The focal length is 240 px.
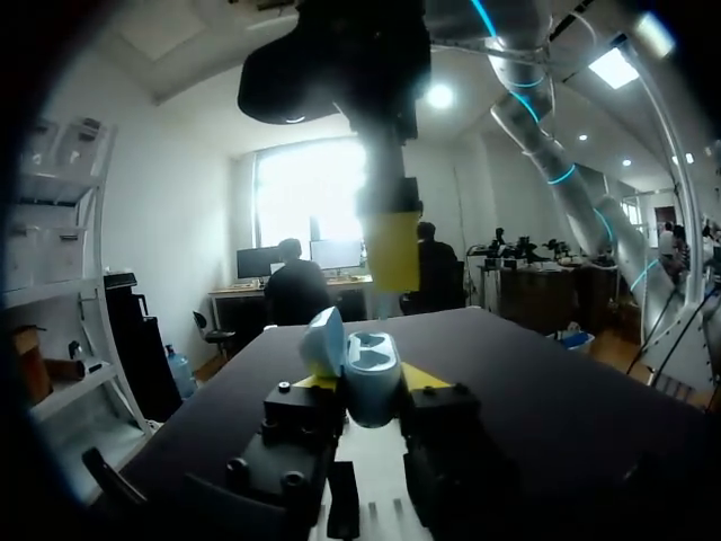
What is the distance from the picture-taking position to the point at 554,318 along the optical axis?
131.9 cm

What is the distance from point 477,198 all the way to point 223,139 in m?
3.16

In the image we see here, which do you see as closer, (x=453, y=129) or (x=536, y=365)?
(x=536, y=365)

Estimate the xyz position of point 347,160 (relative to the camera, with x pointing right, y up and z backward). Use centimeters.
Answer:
(-29.1, 142.0, -267.5)

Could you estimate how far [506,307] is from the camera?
187.6cm

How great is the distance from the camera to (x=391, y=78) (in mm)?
74

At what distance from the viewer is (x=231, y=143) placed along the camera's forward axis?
86.73 inches

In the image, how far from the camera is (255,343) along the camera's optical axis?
546mm

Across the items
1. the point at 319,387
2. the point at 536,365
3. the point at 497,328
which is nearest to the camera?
the point at 319,387

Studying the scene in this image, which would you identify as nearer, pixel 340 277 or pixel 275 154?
pixel 340 277

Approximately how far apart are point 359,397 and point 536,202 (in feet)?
10.86

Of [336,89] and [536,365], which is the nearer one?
[336,89]

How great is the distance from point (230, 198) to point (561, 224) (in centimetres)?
442.9

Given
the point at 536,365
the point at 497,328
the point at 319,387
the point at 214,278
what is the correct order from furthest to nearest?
1. the point at 214,278
2. the point at 497,328
3. the point at 536,365
4. the point at 319,387

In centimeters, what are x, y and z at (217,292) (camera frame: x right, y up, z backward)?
(-150.3, -16.4, -197.8)

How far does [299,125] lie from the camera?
7.293 feet

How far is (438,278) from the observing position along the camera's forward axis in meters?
1.68

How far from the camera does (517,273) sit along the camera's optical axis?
5.576 ft

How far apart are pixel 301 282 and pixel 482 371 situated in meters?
1.53

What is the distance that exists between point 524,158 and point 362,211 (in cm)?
336.2

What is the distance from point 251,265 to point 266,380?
243.0cm

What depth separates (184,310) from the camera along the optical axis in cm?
169.6

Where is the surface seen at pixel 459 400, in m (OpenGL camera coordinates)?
(0.030, -0.042, -0.068)
